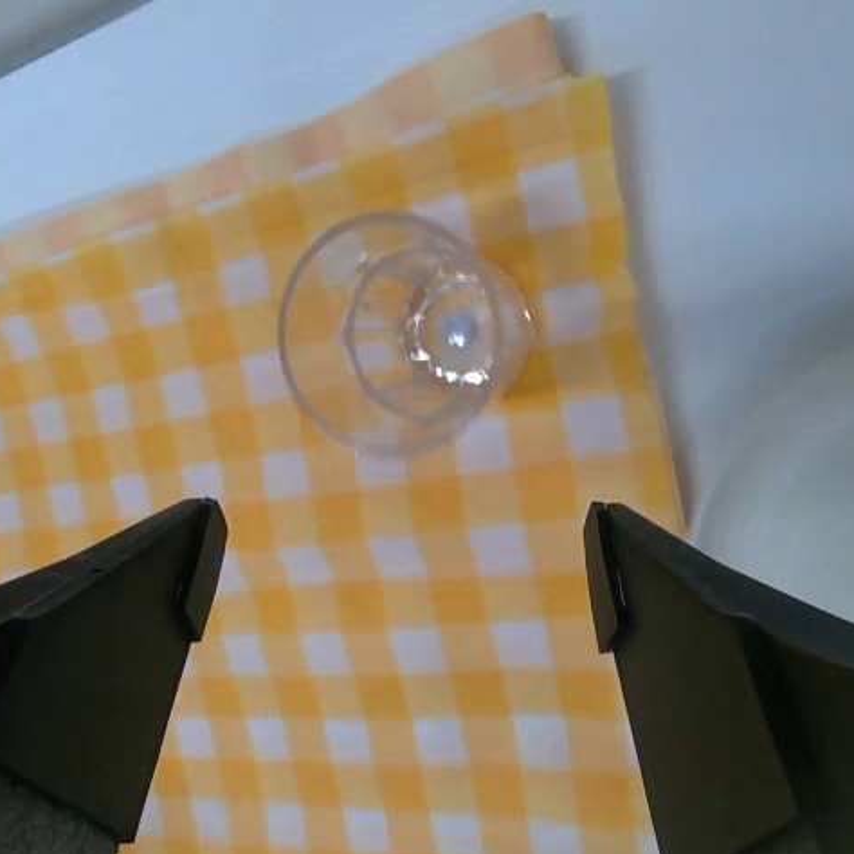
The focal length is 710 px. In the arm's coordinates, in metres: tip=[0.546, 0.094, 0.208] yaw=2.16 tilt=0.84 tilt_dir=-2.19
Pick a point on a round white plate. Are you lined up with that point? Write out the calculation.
Round white plate: at (847, 503)
Spot straight below the gripper: (562, 433)
Gap right in the image ≈ 0.111 m
Gap up in the image ≈ -0.024 m
Image right, in the arm's axes = (cos(yaw), sin(yaw)) = (cos(2.16), sin(2.16)) = (-0.556, 0.831)
Image up, in the arm's axes = (-sin(yaw), cos(yaw)) = (-0.831, -0.556)
Move = gap right × image right + gap up × image up = 0.111 × (-0.556, 0.831) + (-0.024) × (-0.831, -0.556) = (-0.042, 0.106) m
New position = tip + move = (0.546, 0.094) + (-0.042, 0.106) = (0.504, 0.200) m
Distance to move = √((-0.042)² + 0.106²) = 0.114 m
Lined up (within 0.02 m)? 0.114 ≥ 0.02, so no
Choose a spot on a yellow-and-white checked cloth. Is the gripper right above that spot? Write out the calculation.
Yellow-and-white checked cloth: at (399, 698)
Spot straight below the gripper: (562, 433)
Gap right in the image ≈ -0.081 m
Gap up in the image ≈ -0.139 m
Image right, in the arm's axes = (cos(yaw), sin(yaw)) = (cos(2.16), sin(2.16)) = (-0.556, 0.831)
Image up, in the arm's axes = (-sin(yaw), cos(yaw)) = (-0.831, -0.556)
Move = gap right × image right + gap up × image up = -0.081 × (-0.556, 0.831) + (-0.139) × (-0.831, -0.556) = (0.161, 0.010) m
New position = tip + move = (0.546, 0.094) + (0.161, 0.010) = (0.707, 0.104) m
Distance to move = √(0.161² + 0.010²) = 0.161 m
Lined up (within 0.02 m)? 0.161 ≥ 0.02, so no
